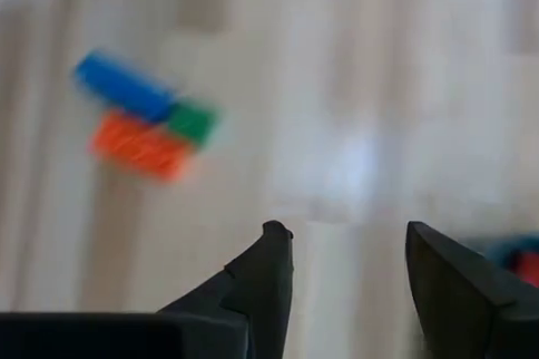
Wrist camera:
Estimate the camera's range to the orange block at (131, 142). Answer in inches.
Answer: I'd estimate 10.3 in.
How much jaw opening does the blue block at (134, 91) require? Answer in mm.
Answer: Approximately 31 mm.
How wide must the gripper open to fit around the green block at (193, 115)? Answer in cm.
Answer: Probably around 3.3 cm.
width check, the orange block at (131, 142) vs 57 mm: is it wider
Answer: no
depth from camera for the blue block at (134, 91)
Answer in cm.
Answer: Maybe 25.6 cm.
